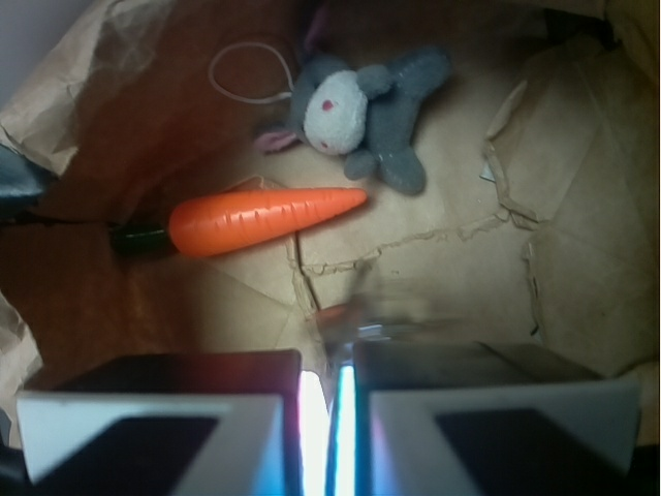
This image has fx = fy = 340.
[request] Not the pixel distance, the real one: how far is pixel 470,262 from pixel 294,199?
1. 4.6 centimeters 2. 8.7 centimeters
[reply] 2. 8.7 centimeters
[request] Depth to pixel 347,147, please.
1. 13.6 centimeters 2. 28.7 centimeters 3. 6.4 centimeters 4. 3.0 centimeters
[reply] 1. 13.6 centimeters
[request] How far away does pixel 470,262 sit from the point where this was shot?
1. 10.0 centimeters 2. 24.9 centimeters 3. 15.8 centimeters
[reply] 3. 15.8 centimeters
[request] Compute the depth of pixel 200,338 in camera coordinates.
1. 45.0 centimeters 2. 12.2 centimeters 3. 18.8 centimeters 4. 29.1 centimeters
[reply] 3. 18.8 centimeters
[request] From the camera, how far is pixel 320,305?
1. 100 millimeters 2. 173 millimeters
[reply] 2. 173 millimeters
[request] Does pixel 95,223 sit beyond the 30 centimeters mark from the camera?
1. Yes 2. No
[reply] 2. No
